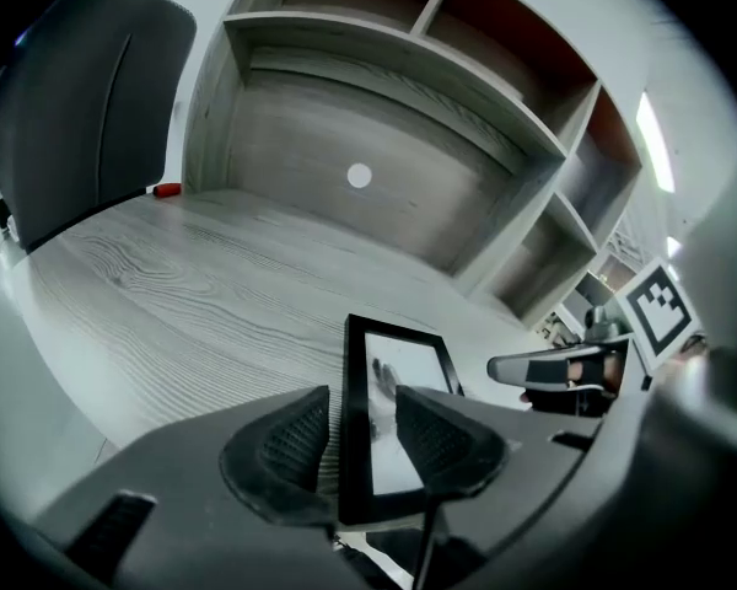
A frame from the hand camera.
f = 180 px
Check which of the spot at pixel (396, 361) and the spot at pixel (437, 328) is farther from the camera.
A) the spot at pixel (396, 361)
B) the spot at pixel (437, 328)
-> B) the spot at pixel (437, 328)
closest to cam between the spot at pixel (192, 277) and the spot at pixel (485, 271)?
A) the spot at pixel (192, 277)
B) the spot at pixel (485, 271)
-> A) the spot at pixel (192, 277)
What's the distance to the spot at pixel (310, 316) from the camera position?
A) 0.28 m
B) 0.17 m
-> B) 0.17 m
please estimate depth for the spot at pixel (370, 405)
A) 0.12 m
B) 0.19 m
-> A) 0.12 m
